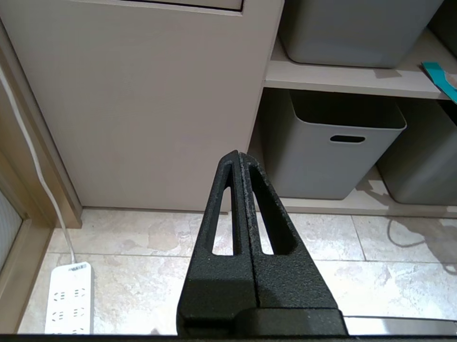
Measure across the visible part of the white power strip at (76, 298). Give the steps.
Physical size ≈ 10.1 cm
Opposite edges: (48, 298), (92, 298)
Apparent size = 92 − 48 = 44 px
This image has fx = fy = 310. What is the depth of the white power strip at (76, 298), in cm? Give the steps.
Distance = focal length × physical size ÷ apparent size = 310 × 10.1 ÷ 44 = 71.2 cm
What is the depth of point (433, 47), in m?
0.693
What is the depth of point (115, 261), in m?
0.810
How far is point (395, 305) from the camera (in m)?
0.776
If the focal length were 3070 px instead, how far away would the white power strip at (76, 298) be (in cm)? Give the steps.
Distance = focal length × physical size ÷ apparent size = 3070 × 10.1 ÷ 44 = 704.7 cm
